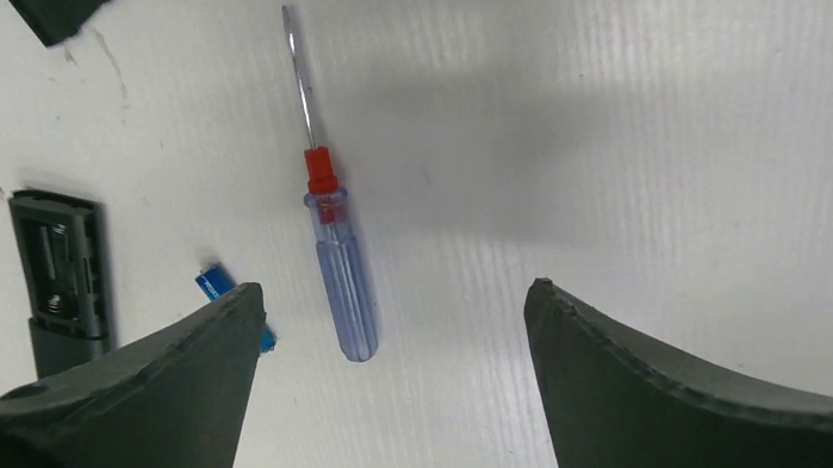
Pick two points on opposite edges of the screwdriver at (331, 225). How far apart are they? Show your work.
Actual size ≈ 13.7 cm
Endpoints: (283, 6), (362, 361)
Size in pixels = sqrt((362 - 283)^2 + (361 - 6)^2) = 364 px
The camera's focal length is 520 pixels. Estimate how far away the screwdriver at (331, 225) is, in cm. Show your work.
Depth = focal length * actual size / size in pixels = 520 * 13.7 / 364 = 19.6 cm
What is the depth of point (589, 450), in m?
0.101
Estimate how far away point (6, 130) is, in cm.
20.8
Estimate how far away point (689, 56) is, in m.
0.151
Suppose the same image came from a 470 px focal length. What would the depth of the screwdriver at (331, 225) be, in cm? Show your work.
Depth = focal length * actual size / size in pixels = 470 * 13.7 / 364 = 17.7 cm
